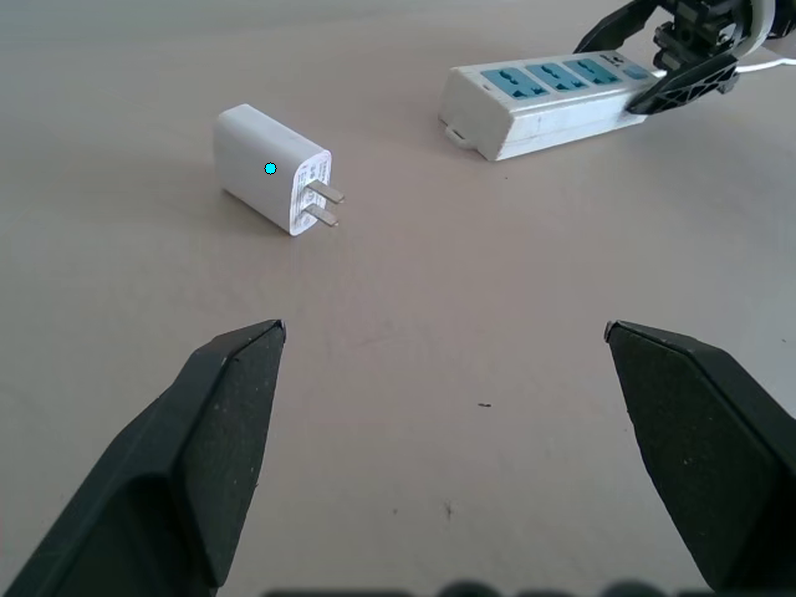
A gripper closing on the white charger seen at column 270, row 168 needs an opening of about 54 millimeters.
